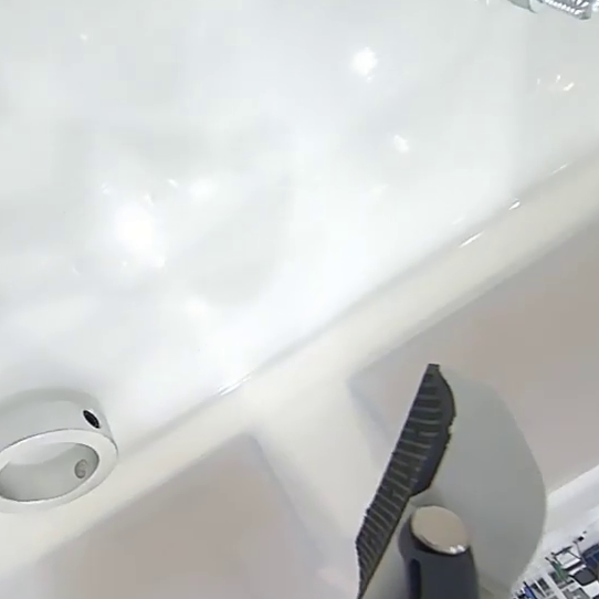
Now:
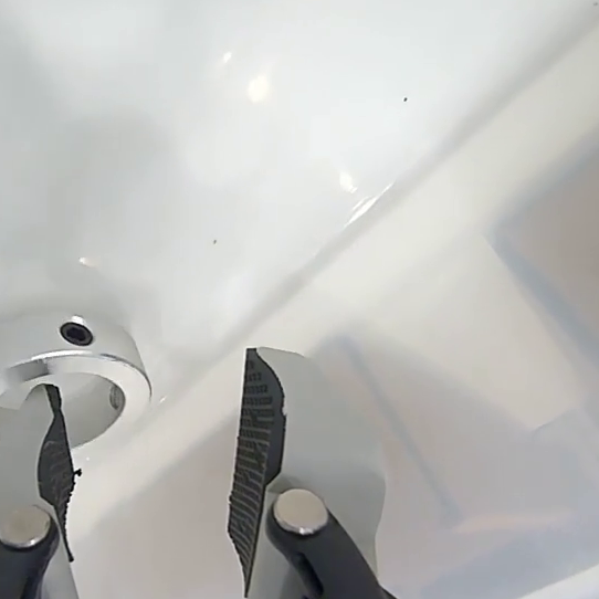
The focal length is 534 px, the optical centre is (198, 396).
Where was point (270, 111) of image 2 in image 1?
[255, 287]
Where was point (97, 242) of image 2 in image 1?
[133, 340]
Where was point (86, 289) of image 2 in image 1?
[111, 368]
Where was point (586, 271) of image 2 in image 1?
[405, 409]
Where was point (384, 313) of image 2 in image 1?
[279, 420]
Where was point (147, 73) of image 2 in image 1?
[203, 256]
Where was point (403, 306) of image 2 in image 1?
[292, 417]
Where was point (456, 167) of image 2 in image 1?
[340, 335]
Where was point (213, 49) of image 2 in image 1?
[239, 252]
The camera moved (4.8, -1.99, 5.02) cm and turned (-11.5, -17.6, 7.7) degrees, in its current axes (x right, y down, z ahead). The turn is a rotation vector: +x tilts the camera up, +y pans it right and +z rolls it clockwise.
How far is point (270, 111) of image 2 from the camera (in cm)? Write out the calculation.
In image 1: (255, 287)
Lens distortion: too large to triangulate
Depth ≈ 10.1 cm
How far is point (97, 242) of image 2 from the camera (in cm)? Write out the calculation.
In image 1: (133, 340)
Lens distortion: small
With the camera's turn undone = (133, 340) rotated by (11.5, 17.6, -7.7) degrees = (284, 225)
Disparity in x = 284 - 97 = 187 px
Pixels from centre = 284 - 198 = 86 px
Depth = (focal length · move right - pixels from centre · move ahead) / disparity = (534 · 4.8 - 86 · 5.02) / 187 = (2563.2 - 431.72) / 187 = 2131.48 / 187 = 11.4 cm
